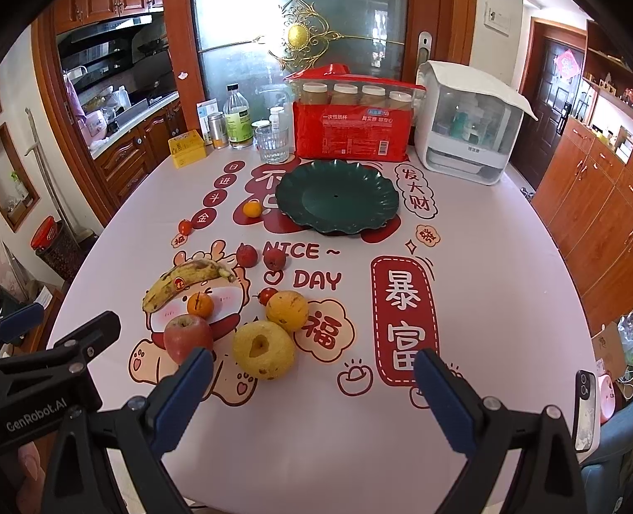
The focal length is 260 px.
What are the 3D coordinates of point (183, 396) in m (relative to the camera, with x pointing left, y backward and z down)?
(0.050, -0.075, 0.051)

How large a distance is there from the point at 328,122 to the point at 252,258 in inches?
14.36

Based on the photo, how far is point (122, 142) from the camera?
1088 millimetres

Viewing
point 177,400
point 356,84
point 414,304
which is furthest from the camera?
point 356,84

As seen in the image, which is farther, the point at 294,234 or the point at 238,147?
the point at 238,147

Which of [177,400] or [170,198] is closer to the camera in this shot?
[177,400]

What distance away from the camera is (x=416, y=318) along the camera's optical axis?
1.096 feet

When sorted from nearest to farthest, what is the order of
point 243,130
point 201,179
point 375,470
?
1. point 375,470
2. point 201,179
3. point 243,130

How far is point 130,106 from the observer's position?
1.124m

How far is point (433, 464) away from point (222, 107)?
982mm

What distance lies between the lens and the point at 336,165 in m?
0.550

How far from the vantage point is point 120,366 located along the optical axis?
273 millimetres

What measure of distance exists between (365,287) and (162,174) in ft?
2.117

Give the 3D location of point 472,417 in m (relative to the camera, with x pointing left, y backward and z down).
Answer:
(-0.052, -0.059, 0.051)

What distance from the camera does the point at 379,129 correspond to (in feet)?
1.761

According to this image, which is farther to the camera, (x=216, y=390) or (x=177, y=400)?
(x=216, y=390)

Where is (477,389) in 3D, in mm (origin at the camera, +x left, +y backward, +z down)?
(-222, -260, 175)

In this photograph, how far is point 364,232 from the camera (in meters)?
0.441

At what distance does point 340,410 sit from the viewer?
257 mm

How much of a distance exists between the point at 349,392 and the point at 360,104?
566 mm

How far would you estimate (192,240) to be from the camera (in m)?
0.434

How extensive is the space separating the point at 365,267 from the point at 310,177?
250 mm

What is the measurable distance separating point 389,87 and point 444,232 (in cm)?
35.9
